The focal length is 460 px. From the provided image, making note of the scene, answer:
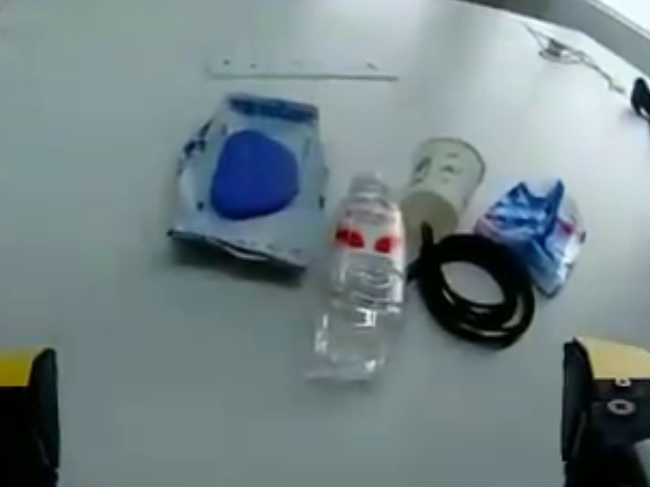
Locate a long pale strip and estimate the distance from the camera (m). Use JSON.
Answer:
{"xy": [303, 76], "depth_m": 0.578}

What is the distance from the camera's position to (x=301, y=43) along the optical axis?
2.150 feet

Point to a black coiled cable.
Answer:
[477, 288]

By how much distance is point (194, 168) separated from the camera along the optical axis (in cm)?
38.0

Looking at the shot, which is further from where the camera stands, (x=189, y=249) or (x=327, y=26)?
(x=327, y=26)

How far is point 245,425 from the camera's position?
0.810ft

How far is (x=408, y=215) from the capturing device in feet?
1.283

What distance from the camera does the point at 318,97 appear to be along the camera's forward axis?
0.540 m

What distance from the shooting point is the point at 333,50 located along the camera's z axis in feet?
2.199

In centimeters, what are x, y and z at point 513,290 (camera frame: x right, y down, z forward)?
(16.4, 4.6, 37.2)

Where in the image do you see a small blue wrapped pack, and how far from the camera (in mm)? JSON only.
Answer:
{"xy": [535, 232], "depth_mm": 396}

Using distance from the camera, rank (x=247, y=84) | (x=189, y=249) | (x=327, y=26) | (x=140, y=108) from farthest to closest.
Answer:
(x=327, y=26) → (x=247, y=84) → (x=140, y=108) → (x=189, y=249)

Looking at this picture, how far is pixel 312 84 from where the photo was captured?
22.14 inches

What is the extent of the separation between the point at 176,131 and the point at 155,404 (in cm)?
27.8

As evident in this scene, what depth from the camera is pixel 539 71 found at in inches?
36.35

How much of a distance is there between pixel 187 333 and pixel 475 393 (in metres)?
0.200

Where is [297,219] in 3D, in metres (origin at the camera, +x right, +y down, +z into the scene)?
(-0.023, -0.019, 0.374)

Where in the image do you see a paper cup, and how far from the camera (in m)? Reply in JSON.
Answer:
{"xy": [442, 187], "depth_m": 0.372}

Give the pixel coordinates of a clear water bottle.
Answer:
(361, 284)

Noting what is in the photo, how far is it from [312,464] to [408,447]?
0.203 ft

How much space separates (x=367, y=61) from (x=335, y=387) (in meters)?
0.545

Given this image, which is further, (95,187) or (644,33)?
(644,33)
